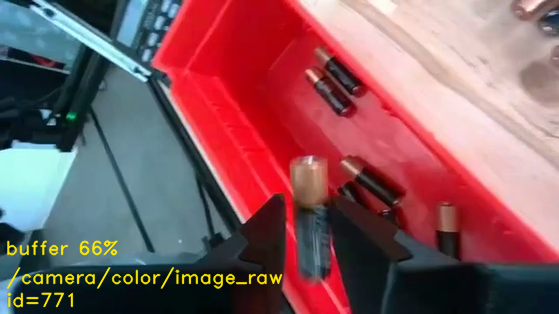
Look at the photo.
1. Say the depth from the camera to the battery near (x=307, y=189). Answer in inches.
4.0
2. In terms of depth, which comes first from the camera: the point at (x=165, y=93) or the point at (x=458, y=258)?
point at (x=458, y=258)
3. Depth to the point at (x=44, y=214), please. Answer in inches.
115.1
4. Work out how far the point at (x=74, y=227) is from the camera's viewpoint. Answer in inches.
98.0
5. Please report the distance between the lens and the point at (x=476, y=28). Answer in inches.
7.2
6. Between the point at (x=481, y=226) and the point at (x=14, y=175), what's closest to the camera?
point at (x=481, y=226)
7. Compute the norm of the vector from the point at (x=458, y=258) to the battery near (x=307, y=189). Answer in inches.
5.5
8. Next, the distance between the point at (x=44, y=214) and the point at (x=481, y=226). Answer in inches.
151.5
